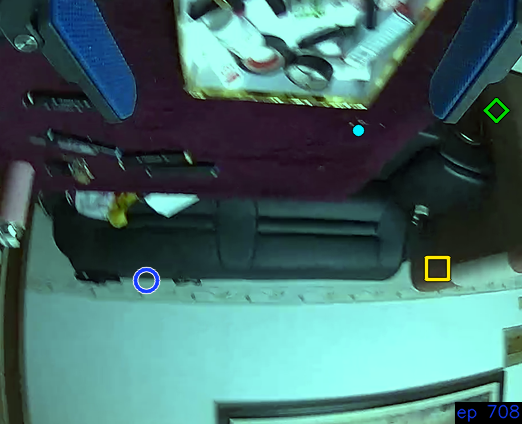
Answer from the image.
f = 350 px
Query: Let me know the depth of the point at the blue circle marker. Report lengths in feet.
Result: About 6 ft.
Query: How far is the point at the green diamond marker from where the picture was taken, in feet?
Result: Close to 4 ft.
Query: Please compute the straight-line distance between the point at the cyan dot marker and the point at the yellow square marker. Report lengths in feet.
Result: The distance is about 4 ft.
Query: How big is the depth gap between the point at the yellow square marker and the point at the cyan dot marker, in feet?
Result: About 3 ft.
